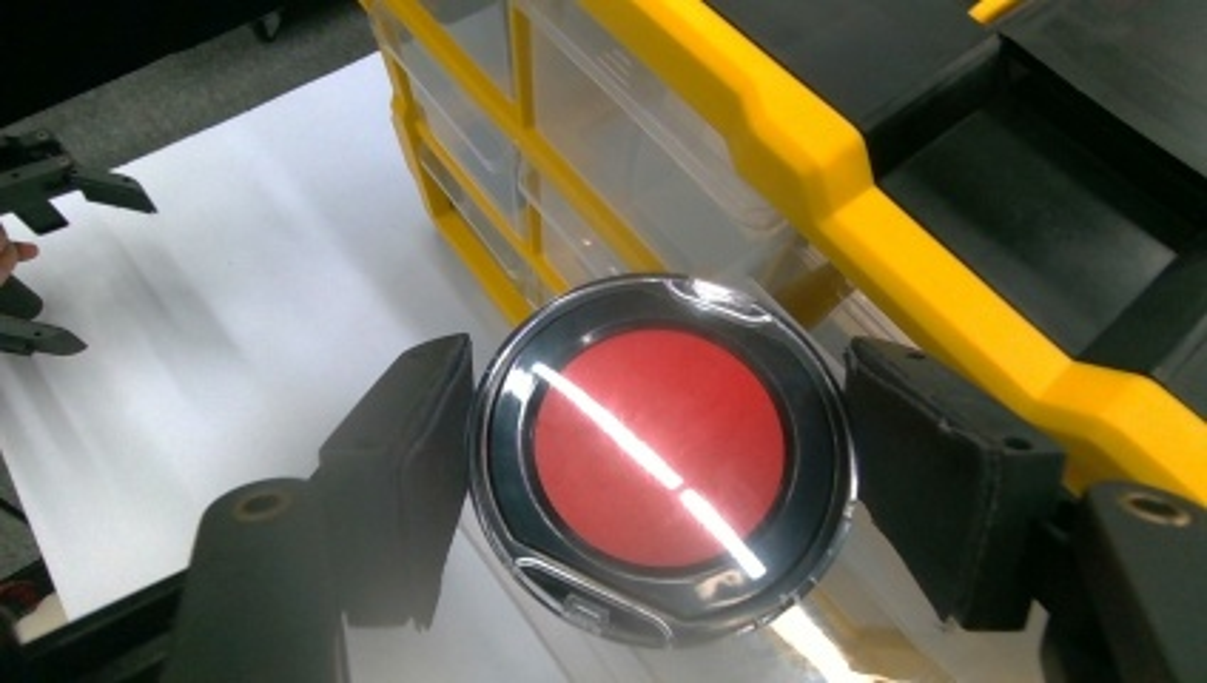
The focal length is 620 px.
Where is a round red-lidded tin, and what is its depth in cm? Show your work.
Pixel: (664, 459)
Edge pixels: (471, 461), (852, 461)
Span in pixels = 852 - 471 = 381 px
True span ≈ 5.3 cm
Distance from the camera = focal length · true span / span in pixels = 620 · 5.3 / 381 = 8.6 cm
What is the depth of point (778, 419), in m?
0.086
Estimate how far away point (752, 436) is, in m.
0.085
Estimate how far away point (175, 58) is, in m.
1.375
